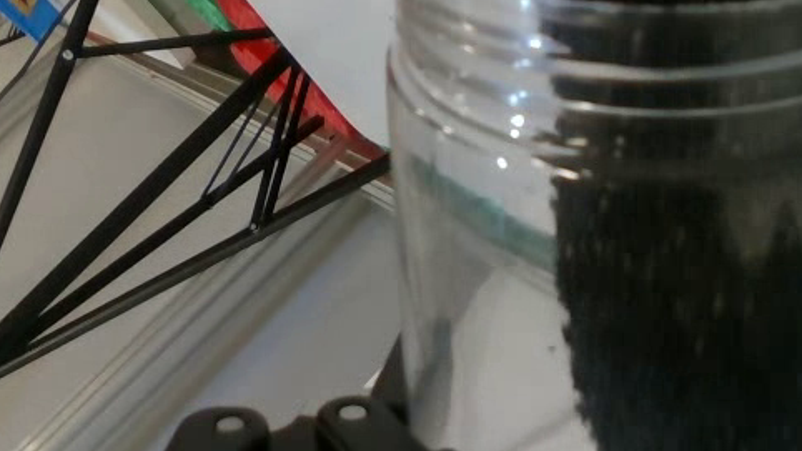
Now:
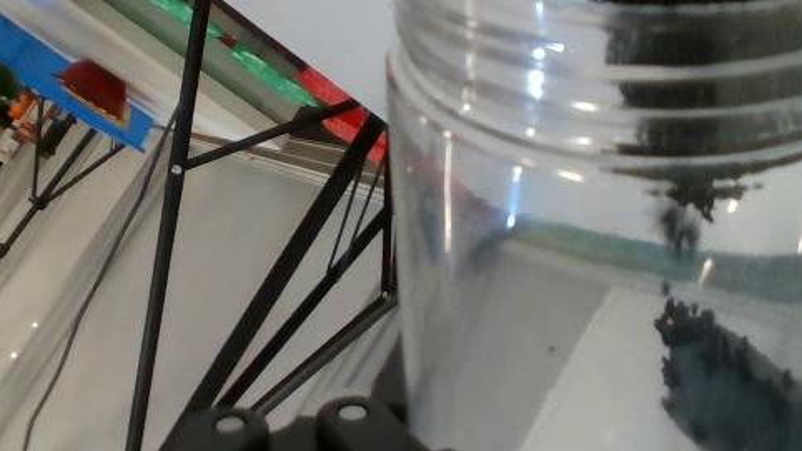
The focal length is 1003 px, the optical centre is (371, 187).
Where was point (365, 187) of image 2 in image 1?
[255, 124]
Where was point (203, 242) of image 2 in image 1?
[83, 149]
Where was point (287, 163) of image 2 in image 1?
[183, 86]
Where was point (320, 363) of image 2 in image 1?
[172, 280]
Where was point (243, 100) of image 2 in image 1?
[155, 9]
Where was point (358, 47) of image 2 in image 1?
out of view
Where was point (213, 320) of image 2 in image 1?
[76, 228]
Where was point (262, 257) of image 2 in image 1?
[140, 176]
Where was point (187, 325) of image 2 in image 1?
[47, 228]
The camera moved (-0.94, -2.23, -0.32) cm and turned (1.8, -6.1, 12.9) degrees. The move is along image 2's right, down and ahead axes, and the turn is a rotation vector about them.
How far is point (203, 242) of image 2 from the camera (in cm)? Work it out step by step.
Same point in image 1: (83, 149)
Lens distortion: small
Without the rotation = (83, 149) rotated by (-1.8, 6.1, -12.9) degrees = (197, 233)
Shift in y = 233 - 242 = -9 px, too small to triangulate
Depth by eye ≈ 225.0 cm
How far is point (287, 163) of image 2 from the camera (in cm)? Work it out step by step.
Same point in image 1: (183, 86)
Lens distortion: small
Without the rotation = (183, 86) rotated by (-1.8, 6.1, -12.9) degrees = (277, 151)
Shift in y = 151 - 163 = -12 px
Pixels from centre = 151 - 187 = -36 px
Depth = (focal length · move down - pixels from centre · move ahead) / shift = (1003 · (-2.23) - (-36) · (-0.32)) / (-12) = (-2236.69 - 11.52) / (-12) = -2248.21 / (-12) = 187.4 cm
